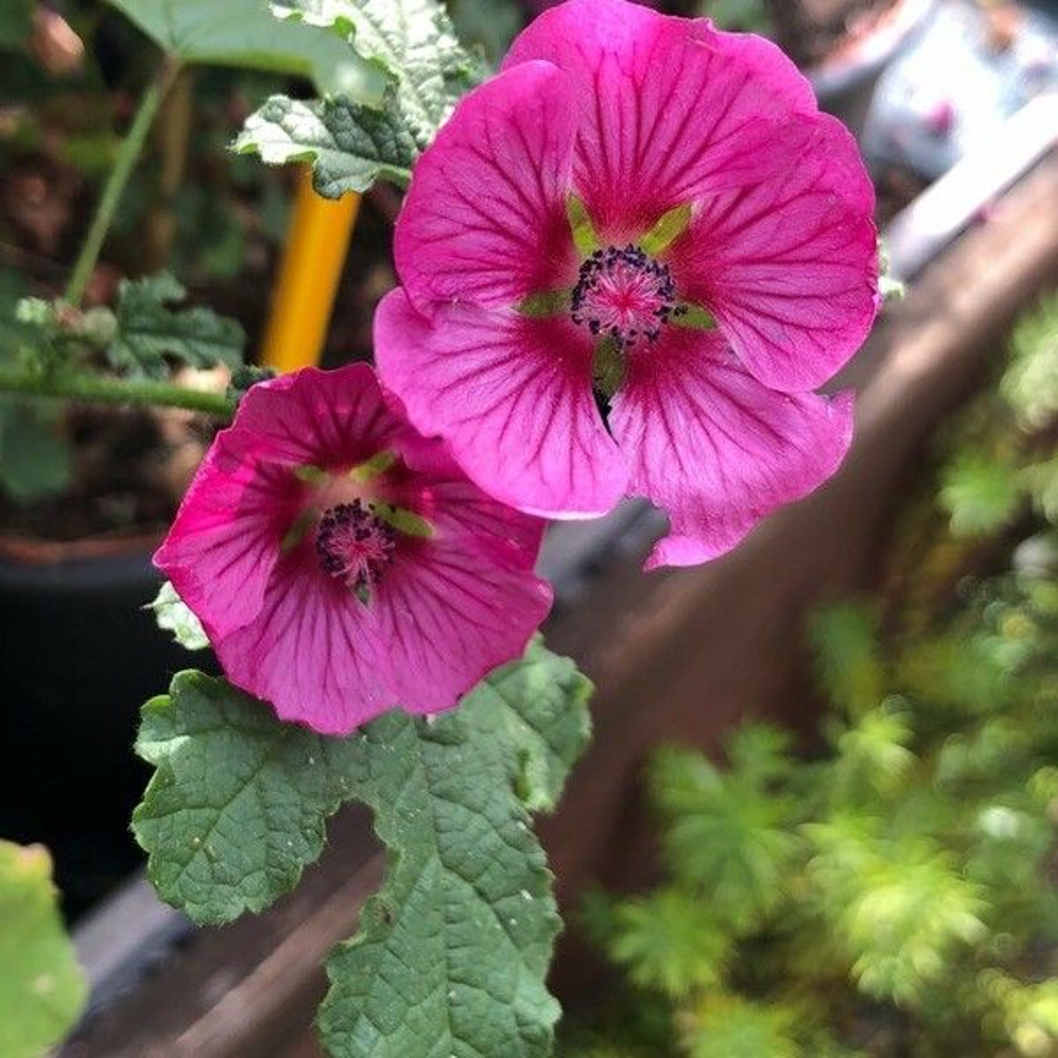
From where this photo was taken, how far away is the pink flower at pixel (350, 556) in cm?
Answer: 21
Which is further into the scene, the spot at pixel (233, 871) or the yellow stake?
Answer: yellow stake
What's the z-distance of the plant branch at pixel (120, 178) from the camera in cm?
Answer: 26
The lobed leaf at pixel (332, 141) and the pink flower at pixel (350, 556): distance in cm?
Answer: 4
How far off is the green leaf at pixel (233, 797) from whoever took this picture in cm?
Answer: 20
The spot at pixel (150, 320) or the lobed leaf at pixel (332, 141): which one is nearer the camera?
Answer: lobed leaf at pixel (332, 141)
